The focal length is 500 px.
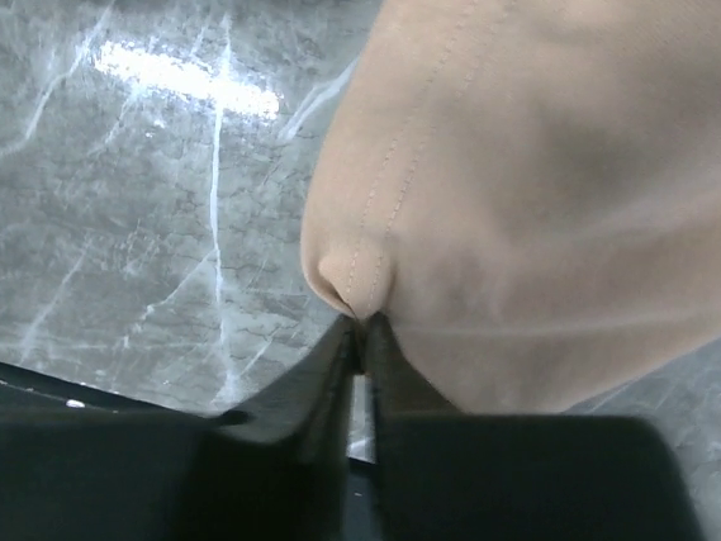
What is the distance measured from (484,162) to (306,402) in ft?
0.23

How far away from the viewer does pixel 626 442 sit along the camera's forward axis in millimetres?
32

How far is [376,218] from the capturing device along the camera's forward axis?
0.13 m

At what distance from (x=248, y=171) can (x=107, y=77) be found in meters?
0.04

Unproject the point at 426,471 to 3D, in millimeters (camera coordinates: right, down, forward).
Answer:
(4, 13, 31)

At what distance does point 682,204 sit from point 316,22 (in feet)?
0.32

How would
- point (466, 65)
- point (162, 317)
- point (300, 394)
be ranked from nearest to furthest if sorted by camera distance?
point (300, 394)
point (466, 65)
point (162, 317)

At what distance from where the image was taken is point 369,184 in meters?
0.12

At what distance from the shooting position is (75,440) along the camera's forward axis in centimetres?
3.4

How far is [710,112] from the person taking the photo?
0.10 m

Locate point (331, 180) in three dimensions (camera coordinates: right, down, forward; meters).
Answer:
(-0.007, -0.023, 0.126)

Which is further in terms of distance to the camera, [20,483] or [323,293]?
[323,293]

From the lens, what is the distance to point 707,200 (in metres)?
0.12

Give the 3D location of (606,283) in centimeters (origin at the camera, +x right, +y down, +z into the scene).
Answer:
(6.4, 0.3, 12.8)

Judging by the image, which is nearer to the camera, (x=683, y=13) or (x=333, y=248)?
(x=683, y=13)

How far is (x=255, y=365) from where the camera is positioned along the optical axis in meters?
0.16

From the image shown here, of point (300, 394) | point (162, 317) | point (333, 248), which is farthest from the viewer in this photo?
point (162, 317)

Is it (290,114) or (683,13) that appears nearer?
(683,13)

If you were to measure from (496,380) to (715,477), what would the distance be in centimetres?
9.4

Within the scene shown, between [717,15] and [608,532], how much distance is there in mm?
112

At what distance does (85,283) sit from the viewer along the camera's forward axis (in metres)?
0.15

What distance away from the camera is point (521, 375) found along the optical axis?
0.486ft

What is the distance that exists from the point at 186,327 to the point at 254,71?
8.1 centimetres
